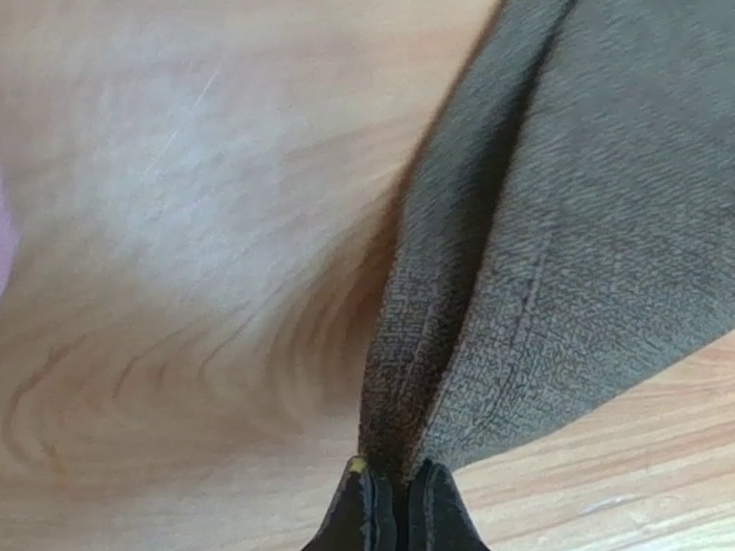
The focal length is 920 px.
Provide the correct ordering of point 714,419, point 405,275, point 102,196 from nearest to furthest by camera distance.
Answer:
point 102,196 → point 405,275 → point 714,419

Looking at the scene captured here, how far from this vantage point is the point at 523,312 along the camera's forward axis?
0.528 feet

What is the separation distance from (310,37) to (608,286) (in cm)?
7.1

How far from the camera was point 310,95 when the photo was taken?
0.146 meters

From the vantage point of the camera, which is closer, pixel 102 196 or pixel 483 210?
pixel 102 196

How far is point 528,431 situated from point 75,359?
0.080m

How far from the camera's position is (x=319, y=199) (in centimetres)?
15.1

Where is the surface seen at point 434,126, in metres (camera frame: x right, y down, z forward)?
(0.011, -0.025, 0.159)

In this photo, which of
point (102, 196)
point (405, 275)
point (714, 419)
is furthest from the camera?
point (714, 419)

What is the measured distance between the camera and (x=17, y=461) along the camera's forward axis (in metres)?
0.136

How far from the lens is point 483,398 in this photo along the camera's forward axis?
0.513 ft

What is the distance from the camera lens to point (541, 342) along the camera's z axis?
16.3 cm

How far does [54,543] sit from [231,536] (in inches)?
1.19

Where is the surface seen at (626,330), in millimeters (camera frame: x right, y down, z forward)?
(49, 11, 173)

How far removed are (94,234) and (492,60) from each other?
0.072 metres

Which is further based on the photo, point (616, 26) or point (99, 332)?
point (616, 26)

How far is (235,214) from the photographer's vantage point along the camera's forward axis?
0.474ft

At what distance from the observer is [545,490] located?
0.198m

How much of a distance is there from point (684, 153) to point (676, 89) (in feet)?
0.041

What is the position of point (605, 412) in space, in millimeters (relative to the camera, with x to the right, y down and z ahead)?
(53, 31, 201)

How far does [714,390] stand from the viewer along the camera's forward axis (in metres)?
0.219

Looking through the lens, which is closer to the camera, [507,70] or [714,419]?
[507,70]
